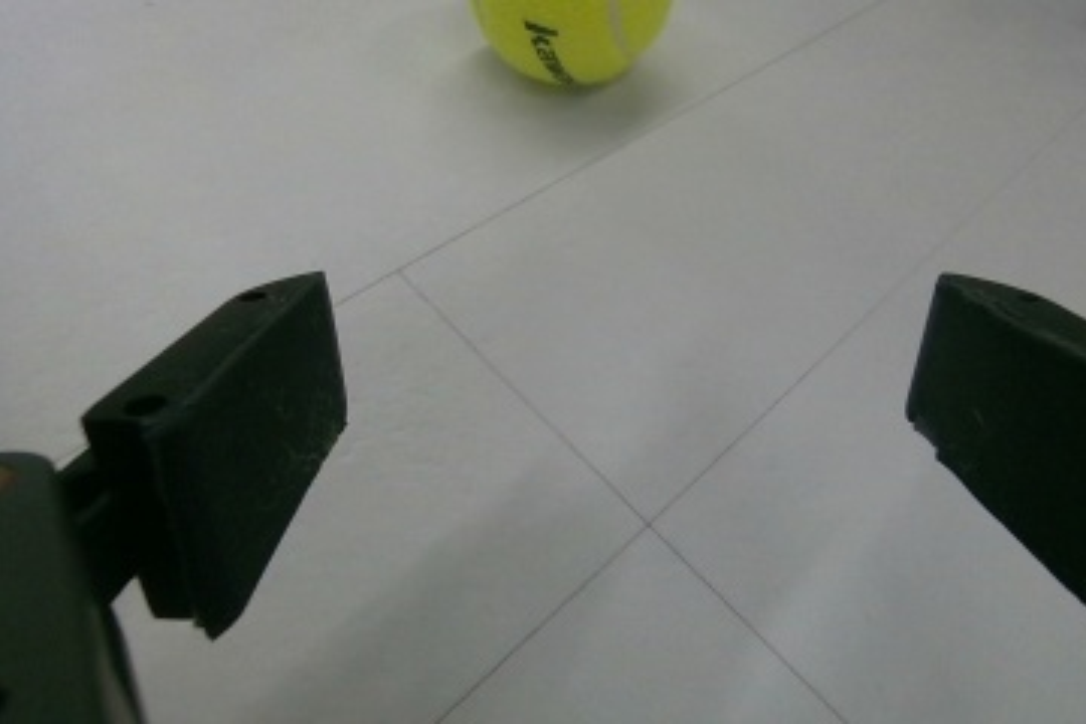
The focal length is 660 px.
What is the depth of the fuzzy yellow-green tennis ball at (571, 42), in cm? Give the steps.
True size ≈ 4.9 cm
Edge pixels: (493, 42), (650, 42)
Apparent size = 650 - 493 = 157 px
Distance from the camera = focal length × true size / apparent size = 660 × 4.9 / 157 = 20.6 cm
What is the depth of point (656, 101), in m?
0.225
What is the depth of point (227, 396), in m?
0.069
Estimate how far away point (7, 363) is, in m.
0.146
